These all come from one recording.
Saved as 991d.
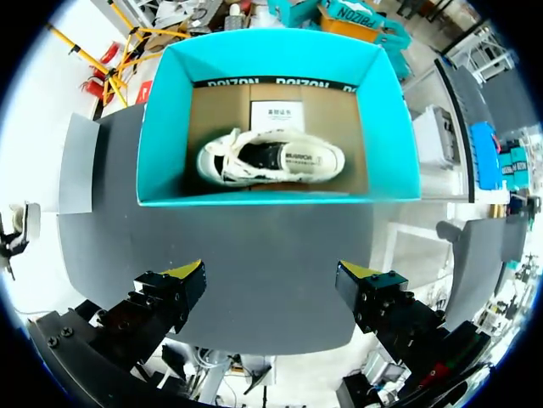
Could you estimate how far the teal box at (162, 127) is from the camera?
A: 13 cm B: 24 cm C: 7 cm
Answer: B
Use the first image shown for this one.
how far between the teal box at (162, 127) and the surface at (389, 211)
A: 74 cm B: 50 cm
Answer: B
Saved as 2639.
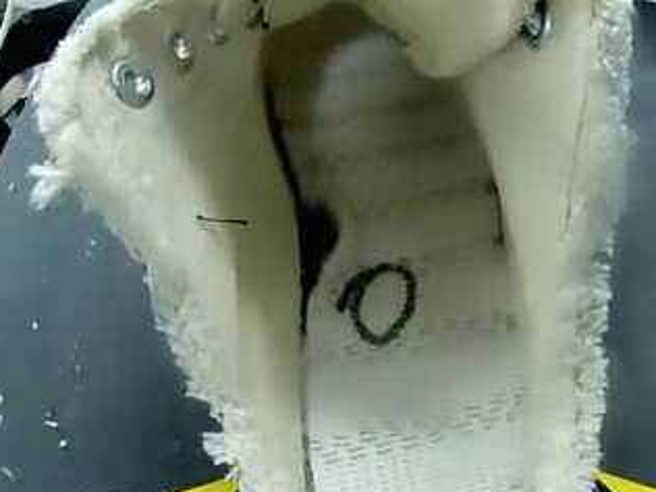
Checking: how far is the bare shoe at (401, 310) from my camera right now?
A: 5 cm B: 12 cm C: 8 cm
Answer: B
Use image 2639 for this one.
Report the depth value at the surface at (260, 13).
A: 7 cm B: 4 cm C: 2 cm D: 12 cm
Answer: D
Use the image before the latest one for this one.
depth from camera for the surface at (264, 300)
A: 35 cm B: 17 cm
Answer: A
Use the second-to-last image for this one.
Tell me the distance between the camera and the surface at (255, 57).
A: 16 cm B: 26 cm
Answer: B
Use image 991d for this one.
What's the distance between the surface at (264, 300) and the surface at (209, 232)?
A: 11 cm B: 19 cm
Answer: B
